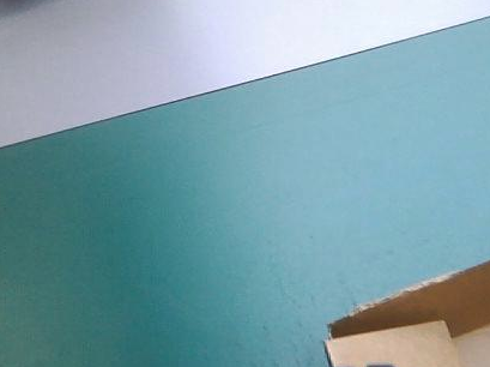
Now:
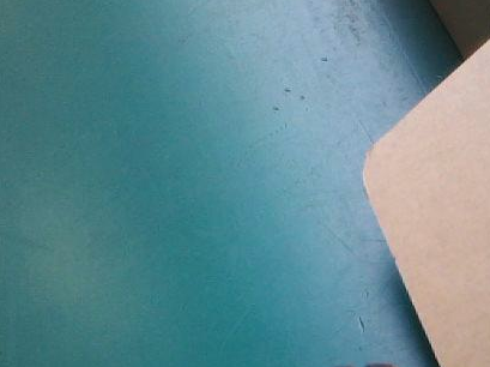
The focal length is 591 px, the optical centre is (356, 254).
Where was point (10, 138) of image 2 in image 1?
out of view
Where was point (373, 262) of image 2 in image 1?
out of view
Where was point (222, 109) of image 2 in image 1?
out of view
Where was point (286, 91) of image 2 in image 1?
out of view
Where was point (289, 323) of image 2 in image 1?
out of view
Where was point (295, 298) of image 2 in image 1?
out of view
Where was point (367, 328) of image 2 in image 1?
out of view
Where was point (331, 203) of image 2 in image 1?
out of view
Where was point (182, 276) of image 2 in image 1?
out of view
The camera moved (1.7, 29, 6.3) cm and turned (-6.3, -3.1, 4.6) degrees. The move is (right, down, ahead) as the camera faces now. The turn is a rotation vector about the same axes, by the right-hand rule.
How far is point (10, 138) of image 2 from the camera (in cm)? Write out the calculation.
In image 1: out of view, so can't triangulate
Depth ≈ 36.0 cm
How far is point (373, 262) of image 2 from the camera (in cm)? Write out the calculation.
In image 1: out of view, so can't triangulate
Depth ≈ 31.1 cm
